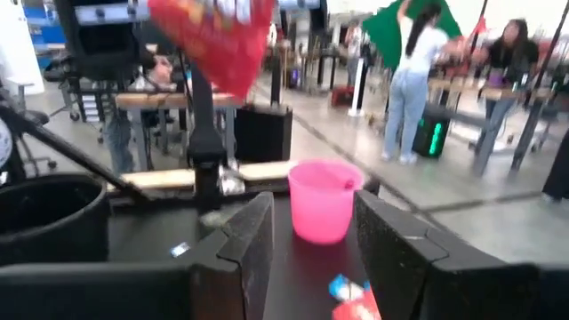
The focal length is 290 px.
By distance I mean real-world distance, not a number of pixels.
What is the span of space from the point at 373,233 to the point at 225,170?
0.690m

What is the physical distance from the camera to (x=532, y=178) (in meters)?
3.018

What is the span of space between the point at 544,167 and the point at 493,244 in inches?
82.36

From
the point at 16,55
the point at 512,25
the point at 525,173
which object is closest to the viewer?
the point at 512,25

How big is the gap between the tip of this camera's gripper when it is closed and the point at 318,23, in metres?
0.183

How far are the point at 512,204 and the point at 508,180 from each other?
557mm

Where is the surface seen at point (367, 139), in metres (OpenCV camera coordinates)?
(1.157, -0.249, 3.993)

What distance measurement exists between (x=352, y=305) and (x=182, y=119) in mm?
3093

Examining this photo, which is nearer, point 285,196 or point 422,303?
point 422,303

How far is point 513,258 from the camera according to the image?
1.836 m

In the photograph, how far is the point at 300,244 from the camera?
1.803 ft

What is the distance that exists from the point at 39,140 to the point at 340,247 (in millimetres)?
617

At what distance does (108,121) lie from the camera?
216.9 centimetres

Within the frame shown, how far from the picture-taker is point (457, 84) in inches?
118.38

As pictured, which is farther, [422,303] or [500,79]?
[500,79]

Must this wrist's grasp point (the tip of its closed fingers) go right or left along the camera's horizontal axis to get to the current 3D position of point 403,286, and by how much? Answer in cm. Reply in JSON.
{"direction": "right", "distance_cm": 1.9}

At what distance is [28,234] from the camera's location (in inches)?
13.38

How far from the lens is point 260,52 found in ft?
0.434

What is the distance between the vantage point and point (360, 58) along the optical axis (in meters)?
5.005

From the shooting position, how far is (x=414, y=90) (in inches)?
109.59

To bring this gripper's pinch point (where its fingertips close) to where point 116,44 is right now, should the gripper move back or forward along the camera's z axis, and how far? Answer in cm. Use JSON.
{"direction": "forward", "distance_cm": 9.8}

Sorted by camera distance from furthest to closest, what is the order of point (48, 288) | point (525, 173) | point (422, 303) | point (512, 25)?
1. point (525, 173)
2. point (512, 25)
3. point (422, 303)
4. point (48, 288)

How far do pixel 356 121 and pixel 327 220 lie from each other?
177.61 inches

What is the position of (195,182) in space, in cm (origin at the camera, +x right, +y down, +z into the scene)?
(-21.2, 6.1, 69.1)

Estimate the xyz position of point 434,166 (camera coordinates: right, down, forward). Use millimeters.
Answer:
(1667, 106, 3188)

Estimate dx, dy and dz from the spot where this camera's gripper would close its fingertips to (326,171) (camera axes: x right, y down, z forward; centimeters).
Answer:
(8.3, 1.2, 52.1)

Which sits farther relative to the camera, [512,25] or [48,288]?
[512,25]
